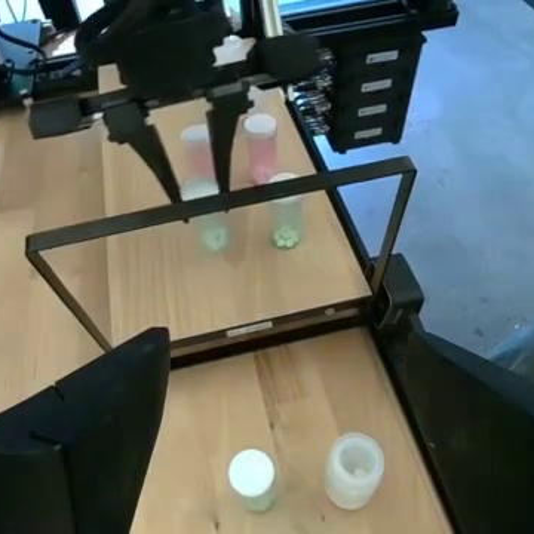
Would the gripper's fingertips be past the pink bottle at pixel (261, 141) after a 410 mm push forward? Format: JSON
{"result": true}
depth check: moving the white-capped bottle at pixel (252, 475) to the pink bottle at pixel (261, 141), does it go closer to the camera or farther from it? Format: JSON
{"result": "farther"}
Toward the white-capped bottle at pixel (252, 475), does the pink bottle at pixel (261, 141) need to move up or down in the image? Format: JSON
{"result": "down"}
